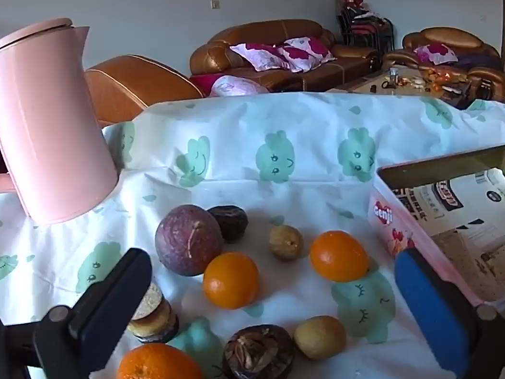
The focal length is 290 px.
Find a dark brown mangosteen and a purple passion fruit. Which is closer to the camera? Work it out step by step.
Dark brown mangosteen: pixel (259, 356), depth ≈ 12.7 cm
Purple passion fruit: pixel (188, 239), depth ≈ 17.8 cm
Depths: 12.7 < 17.8
Closer to the camera: dark brown mangosteen
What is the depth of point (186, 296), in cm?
18.5
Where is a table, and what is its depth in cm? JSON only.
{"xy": [328, 146], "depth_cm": 32.6}
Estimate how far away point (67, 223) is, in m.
0.266
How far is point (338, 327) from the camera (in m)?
0.140
